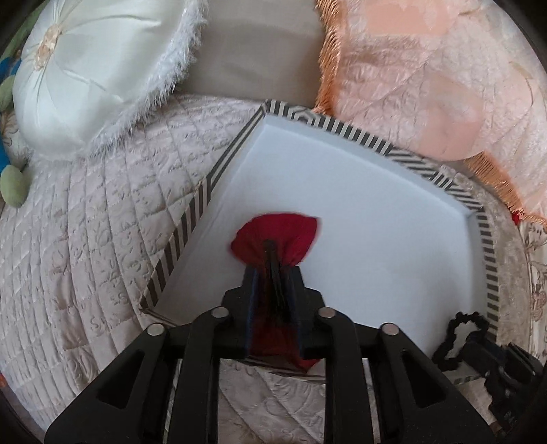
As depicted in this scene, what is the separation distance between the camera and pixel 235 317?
0.255 feet

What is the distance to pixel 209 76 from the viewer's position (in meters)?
0.270

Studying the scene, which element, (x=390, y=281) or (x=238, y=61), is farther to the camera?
(x=238, y=61)

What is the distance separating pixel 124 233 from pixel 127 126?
0.129 meters

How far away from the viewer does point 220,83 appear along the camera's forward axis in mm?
281

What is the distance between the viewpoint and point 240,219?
0.169 metres

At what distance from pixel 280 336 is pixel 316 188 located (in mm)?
133

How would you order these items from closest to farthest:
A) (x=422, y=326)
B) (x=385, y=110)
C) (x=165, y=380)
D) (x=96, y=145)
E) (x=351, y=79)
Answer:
1. (x=165, y=380)
2. (x=422, y=326)
3. (x=96, y=145)
4. (x=351, y=79)
5. (x=385, y=110)

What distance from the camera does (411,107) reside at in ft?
0.719

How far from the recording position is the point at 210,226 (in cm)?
16.4

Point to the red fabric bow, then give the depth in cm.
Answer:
[277,235], 14.6 cm

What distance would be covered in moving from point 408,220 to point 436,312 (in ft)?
0.335

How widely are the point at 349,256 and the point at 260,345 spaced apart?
0.100m

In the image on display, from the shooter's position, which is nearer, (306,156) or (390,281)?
(390,281)

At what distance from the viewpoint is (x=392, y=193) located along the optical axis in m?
0.203

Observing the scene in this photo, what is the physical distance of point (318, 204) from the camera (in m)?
0.184

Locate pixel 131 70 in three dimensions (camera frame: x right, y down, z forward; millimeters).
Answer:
(-141, -155, 134)

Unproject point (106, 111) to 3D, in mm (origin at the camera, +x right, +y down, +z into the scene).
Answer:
(-176, -121, 150)
